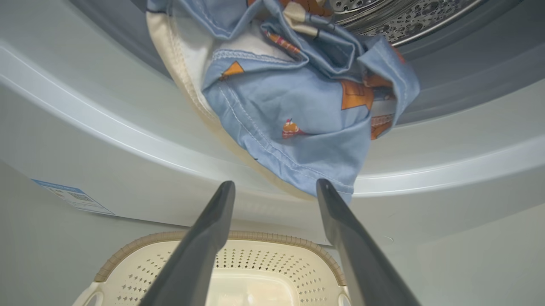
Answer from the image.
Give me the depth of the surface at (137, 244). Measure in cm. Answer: roughly 18.1 cm
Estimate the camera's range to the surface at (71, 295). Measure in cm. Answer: roughly 23.6 cm
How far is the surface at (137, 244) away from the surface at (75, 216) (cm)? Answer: roughly 18.2 cm
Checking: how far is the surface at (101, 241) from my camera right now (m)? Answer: roughly 0.272 m
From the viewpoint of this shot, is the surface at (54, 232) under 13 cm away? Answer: no
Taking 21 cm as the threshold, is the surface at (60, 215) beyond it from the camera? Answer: yes
